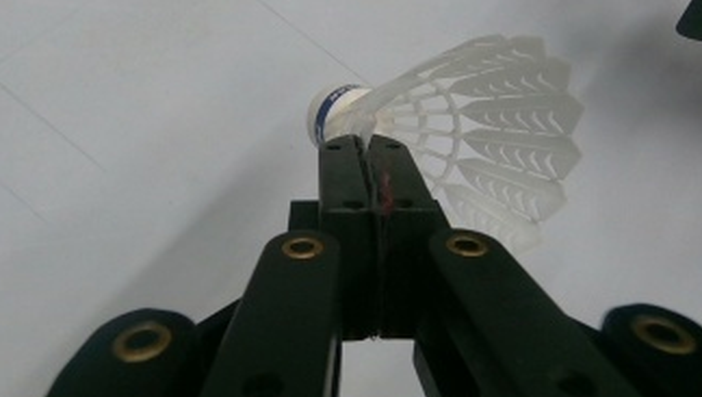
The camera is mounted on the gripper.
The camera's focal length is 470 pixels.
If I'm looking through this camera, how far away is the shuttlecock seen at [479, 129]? Approx. 15.9 centimeters
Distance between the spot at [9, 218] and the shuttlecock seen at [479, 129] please Approx. 18.5 centimeters
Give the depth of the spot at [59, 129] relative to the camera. Approx. 20.2 centimeters
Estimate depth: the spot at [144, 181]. Approx. 20.2 centimeters
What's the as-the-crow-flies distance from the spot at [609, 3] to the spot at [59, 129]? Approx. 32.7 centimeters
